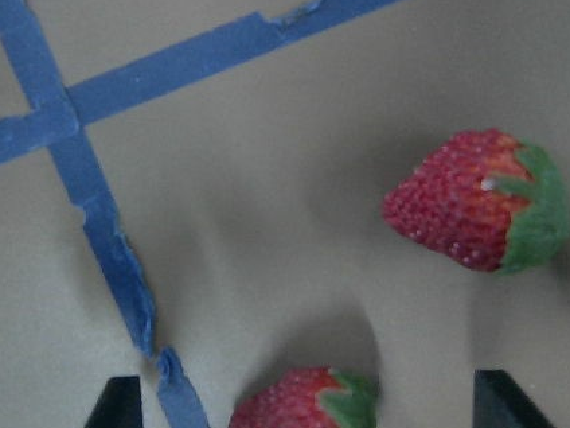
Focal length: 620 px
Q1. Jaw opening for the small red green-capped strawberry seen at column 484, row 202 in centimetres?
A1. About 3.3 centimeters

